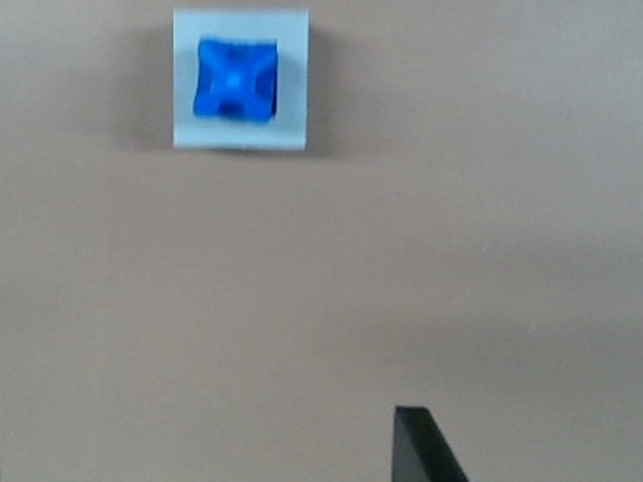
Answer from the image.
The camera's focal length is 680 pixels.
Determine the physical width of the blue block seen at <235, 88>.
About 5.1 centimeters.
